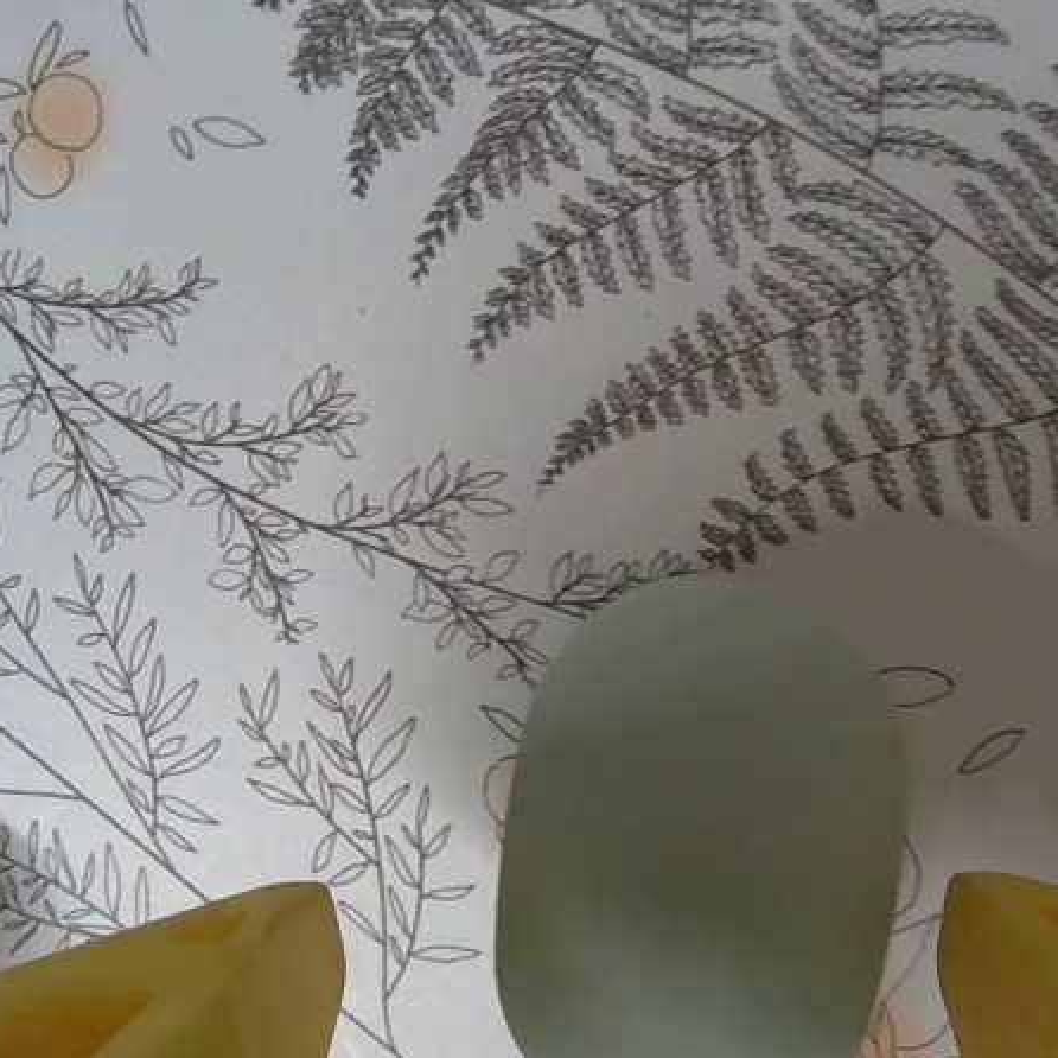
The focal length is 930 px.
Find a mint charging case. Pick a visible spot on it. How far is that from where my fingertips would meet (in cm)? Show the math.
Where the fingertips would meet: pixel (640, 921), depth ≈ 9.3 cm
Mint charging case: pixel (698, 855), depth ≈ 8.8 cm
Ahead = object depth − fingertip depth = 8.8 − 9.3 = -0.5 cm
Right of the fingertips ≈ 0.6 cm
Down from the fingertips ≈ -0.8 cm
Total distance = √(ahead² + right² + down²) = √((-0.5)² + 0.6² + (-0.8)²) = 1.1 cm
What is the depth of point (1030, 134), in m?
0.109
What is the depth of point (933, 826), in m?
0.115
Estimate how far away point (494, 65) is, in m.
0.114
